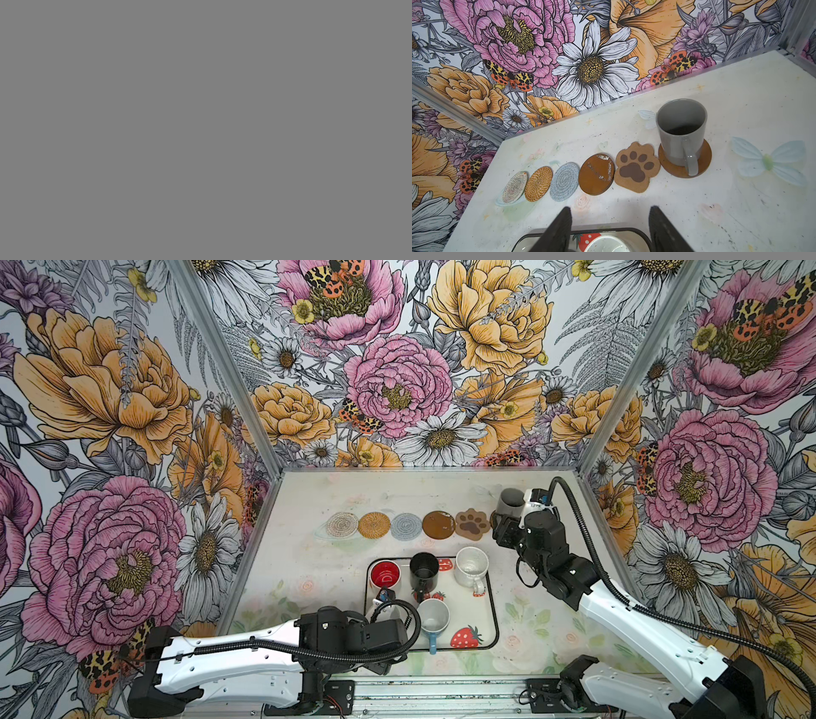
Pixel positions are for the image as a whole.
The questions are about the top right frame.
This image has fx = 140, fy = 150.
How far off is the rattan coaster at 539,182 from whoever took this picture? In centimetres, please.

Around 46 cm.

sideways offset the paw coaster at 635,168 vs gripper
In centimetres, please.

7 cm to the right.

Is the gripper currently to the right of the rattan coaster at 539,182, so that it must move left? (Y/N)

Y.

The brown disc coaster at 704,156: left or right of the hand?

Right.

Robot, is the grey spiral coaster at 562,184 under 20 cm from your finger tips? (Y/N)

N.

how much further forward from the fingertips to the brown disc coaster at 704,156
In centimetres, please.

Around 19 cm.

